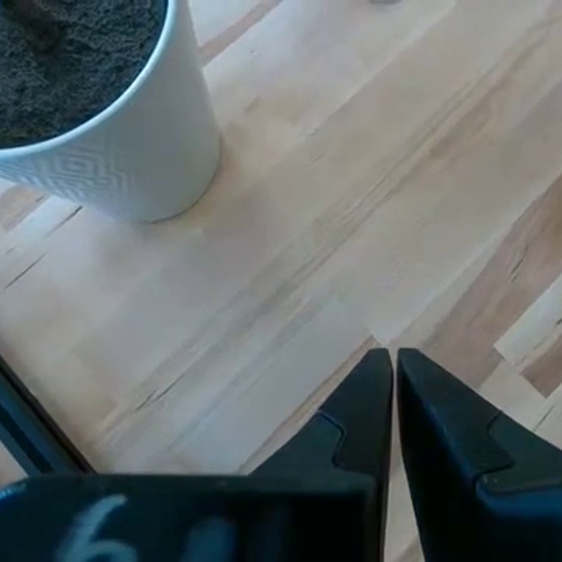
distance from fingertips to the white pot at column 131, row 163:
7.1 in
